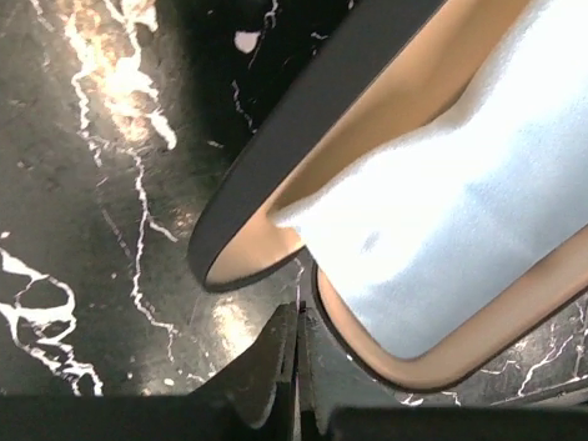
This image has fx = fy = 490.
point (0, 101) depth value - 5.0 inches
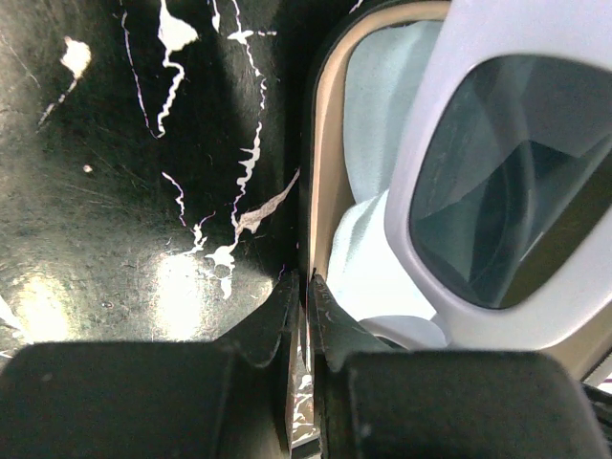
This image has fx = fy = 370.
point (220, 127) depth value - 3.9 inches
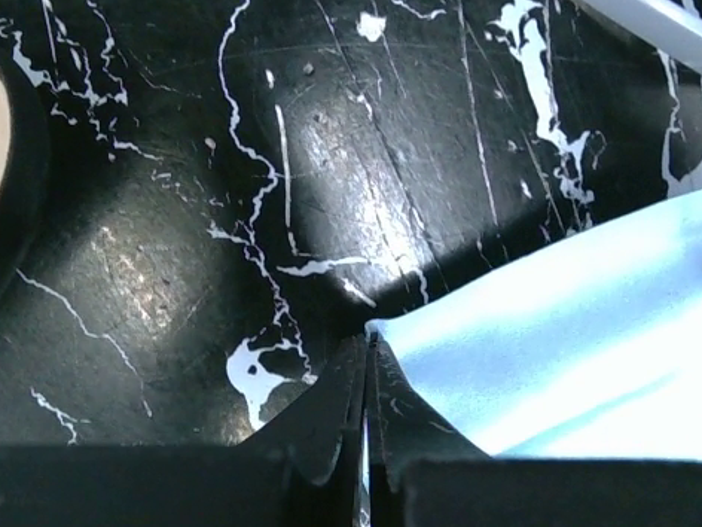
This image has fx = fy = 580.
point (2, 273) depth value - 3.7 inches
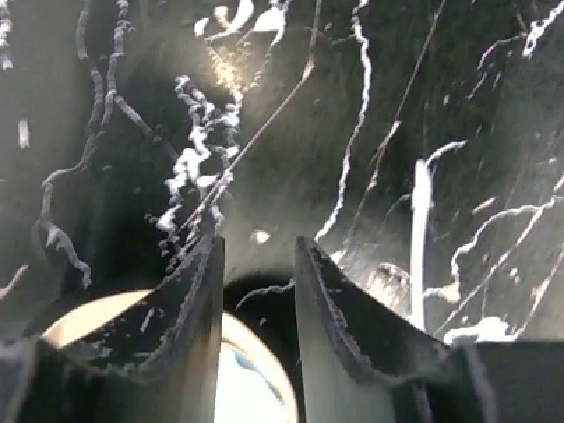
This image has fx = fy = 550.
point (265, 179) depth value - 7.5 inches
